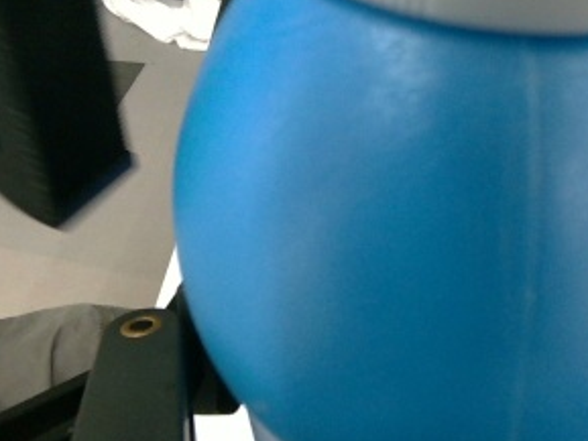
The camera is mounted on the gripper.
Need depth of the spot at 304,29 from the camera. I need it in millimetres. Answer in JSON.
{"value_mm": 57}
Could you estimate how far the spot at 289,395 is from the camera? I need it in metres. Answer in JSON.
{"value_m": 0.065}
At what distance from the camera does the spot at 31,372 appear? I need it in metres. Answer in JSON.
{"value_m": 0.390}
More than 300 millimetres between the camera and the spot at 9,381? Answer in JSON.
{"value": true}
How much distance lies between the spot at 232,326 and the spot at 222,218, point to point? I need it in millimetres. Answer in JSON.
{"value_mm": 17}
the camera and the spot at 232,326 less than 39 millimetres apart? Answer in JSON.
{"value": false}
